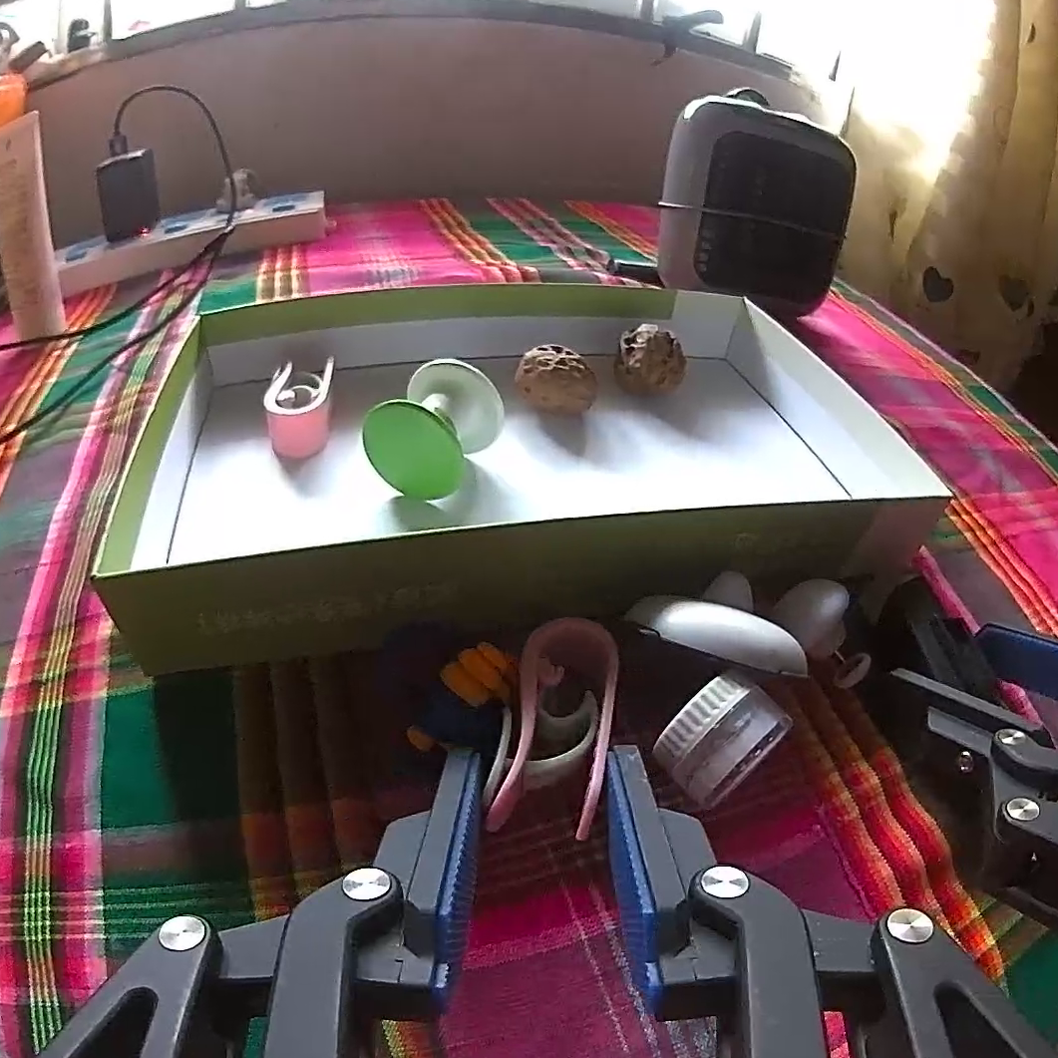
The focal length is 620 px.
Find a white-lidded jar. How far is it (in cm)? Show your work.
Location: (726, 739)
Edges: (671, 784), (764, 692)
Size in the image = √((764 − 671)² + (784 − 692)²) = 131 px
Real size ≈ 2.7 cm
Distance = focal length × real size ÷ size in the image = 620 × 2.7 ÷ 131 = 12.8 cm
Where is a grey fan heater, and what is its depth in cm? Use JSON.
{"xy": [754, 205], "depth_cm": 27.5}
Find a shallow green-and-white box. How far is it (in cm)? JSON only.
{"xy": [500, 567], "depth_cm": 13.5}
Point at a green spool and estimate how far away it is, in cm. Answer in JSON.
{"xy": [430, 428], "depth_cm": 16.0}
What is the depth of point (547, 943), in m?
0.11
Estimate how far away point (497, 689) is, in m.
0.12
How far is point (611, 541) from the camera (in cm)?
13.8
